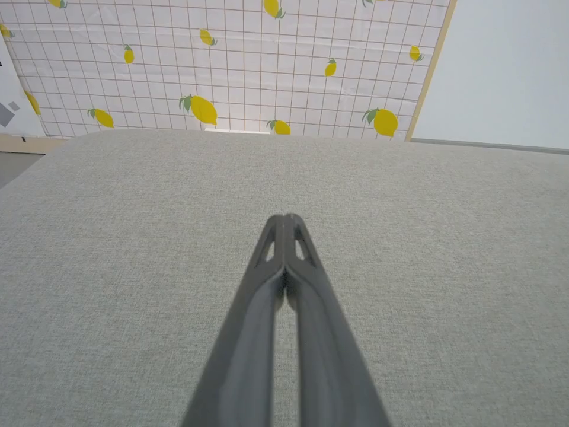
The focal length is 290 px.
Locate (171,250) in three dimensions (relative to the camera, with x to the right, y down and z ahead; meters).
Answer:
(-0.094, 0.030, 0.238)

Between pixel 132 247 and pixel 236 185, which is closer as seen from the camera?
pixel 132 247

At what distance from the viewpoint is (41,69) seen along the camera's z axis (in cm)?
76.6

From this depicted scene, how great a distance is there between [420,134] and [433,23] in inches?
14.80

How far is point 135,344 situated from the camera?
18.2 cm

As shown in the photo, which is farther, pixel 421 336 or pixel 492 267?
pixel 492 267

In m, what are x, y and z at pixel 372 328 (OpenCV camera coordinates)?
(0.059, 0.077, 0.199)

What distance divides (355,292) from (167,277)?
0.142 meters

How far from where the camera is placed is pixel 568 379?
18.2 centimetres

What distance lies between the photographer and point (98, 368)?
17.1cm

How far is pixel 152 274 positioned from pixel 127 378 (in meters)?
0.074

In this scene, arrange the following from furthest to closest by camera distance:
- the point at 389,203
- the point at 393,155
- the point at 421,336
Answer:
the point at 393,155 > the point at 389,203 > the point at 421,336

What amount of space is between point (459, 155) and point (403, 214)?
0.184 metres

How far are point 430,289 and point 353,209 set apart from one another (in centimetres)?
10.0

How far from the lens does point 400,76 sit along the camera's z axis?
2.613 ft

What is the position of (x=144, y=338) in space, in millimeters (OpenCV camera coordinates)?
(-90, 80, 185)

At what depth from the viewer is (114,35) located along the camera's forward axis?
0.720m

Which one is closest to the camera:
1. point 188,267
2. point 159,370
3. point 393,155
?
point 159,370

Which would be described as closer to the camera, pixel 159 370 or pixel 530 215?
pixel 159 370

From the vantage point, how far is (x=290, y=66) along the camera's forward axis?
779 mm

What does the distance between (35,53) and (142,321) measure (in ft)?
3.139

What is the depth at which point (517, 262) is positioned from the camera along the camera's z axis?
251mm

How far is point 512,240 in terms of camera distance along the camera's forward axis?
0.271m
